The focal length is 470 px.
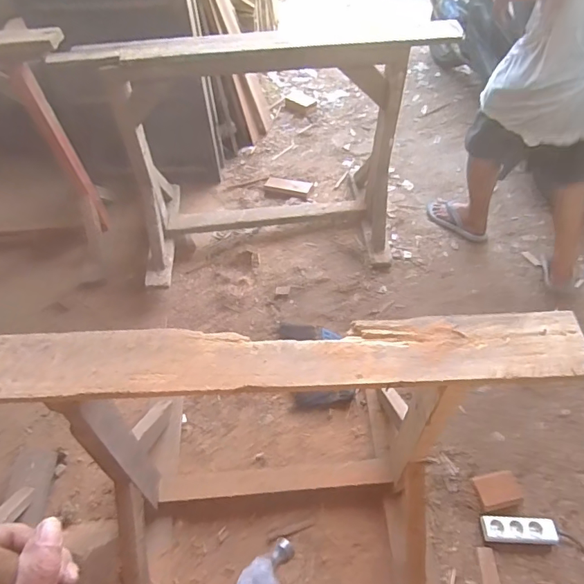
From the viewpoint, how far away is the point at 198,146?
6.697ft

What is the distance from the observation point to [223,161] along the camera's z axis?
2.356 metres

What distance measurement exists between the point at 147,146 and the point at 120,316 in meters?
0.628

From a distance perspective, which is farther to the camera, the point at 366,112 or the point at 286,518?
the point at 366,112

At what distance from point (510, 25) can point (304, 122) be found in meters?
1.044

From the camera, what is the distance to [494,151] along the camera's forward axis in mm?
1565

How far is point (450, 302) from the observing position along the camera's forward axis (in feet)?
5.351

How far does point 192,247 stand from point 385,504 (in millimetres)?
1262

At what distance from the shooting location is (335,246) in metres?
1.895

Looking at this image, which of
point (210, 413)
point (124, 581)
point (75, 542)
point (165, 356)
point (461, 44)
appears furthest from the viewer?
point (461, 44)

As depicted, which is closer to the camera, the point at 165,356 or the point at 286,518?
the point at 165,356

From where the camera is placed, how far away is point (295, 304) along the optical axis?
1.754 meters

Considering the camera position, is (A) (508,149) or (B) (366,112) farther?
(B) (366,112)

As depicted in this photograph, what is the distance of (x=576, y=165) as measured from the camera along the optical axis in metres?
1.800

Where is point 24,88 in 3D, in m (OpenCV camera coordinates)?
(-0.900, -0.683, 1.583)

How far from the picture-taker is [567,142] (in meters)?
1.362

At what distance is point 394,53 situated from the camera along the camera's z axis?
1446 mm

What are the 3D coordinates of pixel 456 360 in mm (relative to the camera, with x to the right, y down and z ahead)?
(269, 113, 770)

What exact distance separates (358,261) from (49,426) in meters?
1.230

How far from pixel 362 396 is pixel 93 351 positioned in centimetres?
90.8

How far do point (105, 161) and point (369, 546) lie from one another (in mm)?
1805

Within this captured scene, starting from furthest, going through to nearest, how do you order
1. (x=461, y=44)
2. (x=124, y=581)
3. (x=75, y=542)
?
1. (x=461, y=44)
2. (x=75, y=542)
3. (x=124, y=581)

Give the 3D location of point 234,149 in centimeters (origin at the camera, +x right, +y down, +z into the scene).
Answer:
(-29.4, -72.8, 239.8)
